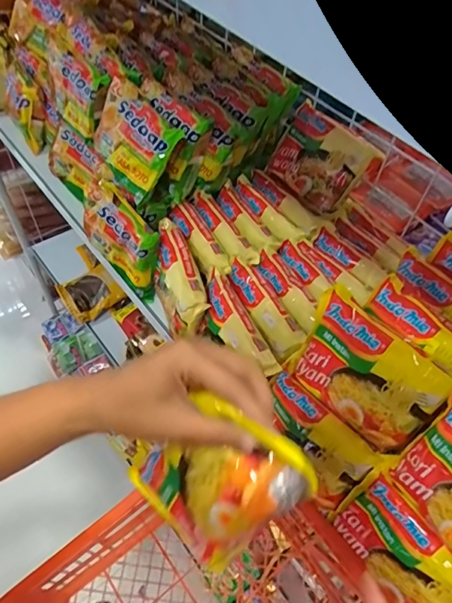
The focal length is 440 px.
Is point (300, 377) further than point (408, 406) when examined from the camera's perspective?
Yes

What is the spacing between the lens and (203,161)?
1.805ft

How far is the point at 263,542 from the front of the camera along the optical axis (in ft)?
1.70

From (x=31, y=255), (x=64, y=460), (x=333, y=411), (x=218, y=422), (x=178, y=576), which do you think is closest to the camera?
(x=218, y=422)

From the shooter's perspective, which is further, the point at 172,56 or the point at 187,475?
the point at 172,56

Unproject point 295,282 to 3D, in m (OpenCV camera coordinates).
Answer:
(0.080, -0.022, 0.504)

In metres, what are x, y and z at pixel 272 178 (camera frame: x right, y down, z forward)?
(0.064, -0.168, 0.597)

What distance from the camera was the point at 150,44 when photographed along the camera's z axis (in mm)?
613

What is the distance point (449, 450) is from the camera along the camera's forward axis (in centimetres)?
32.9

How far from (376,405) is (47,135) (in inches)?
25.21

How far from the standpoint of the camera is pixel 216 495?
0.925 feet

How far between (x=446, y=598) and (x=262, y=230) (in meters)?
0.40

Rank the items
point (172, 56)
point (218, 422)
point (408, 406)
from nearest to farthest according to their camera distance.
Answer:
point (218, 422) → point (408, 406) → point (172, 56)

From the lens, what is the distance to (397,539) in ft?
1.19

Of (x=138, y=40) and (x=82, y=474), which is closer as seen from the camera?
(x=138, y=40)

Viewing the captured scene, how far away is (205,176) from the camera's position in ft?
1.84

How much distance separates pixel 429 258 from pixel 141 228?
320 millimetres

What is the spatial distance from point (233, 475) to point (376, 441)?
17.5cm

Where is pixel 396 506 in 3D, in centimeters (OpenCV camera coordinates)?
(14.2, 17.1, 36.4)

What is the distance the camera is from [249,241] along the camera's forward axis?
53.2cm

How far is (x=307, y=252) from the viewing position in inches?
20.97

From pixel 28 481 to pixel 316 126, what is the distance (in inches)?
47.38

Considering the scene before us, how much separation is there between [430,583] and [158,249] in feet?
1.37
